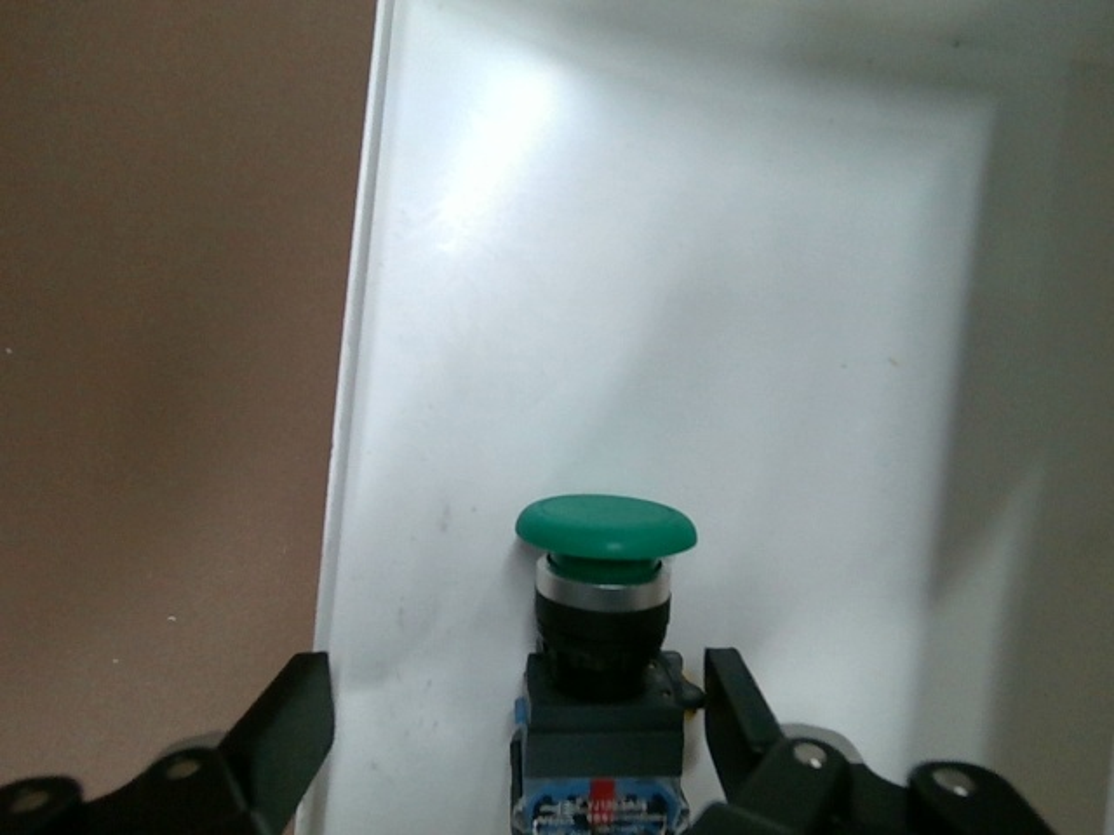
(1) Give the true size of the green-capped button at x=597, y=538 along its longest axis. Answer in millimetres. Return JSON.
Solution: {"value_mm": 35}
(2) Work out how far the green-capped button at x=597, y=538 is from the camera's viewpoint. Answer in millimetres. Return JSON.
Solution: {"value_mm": 131}
